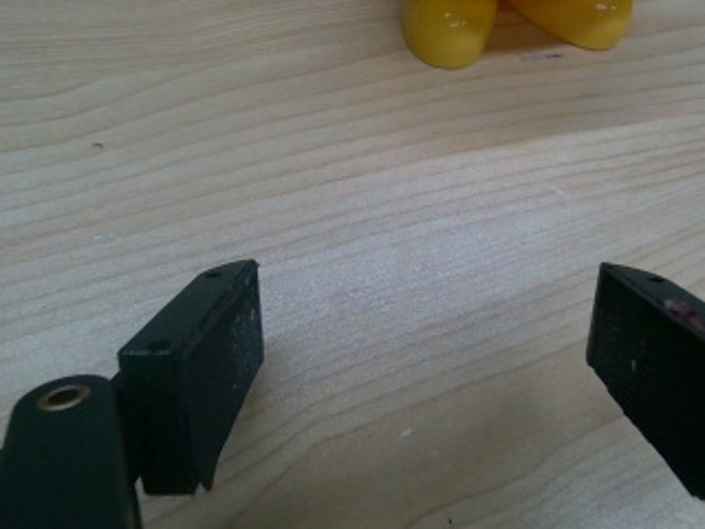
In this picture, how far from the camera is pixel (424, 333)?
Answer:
Approximately 11.7 cm.
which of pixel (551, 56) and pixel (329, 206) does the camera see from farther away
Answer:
pixel (551, 56)
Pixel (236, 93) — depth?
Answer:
The depth is 14.9 cm.
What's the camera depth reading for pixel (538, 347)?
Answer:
It's roughly 11.7 cm from the lens.
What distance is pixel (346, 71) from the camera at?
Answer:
15.8 cm.
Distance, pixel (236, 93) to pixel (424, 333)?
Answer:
About 9.3 cm apart.
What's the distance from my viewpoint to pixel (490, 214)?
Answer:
Around 13.5 cm.
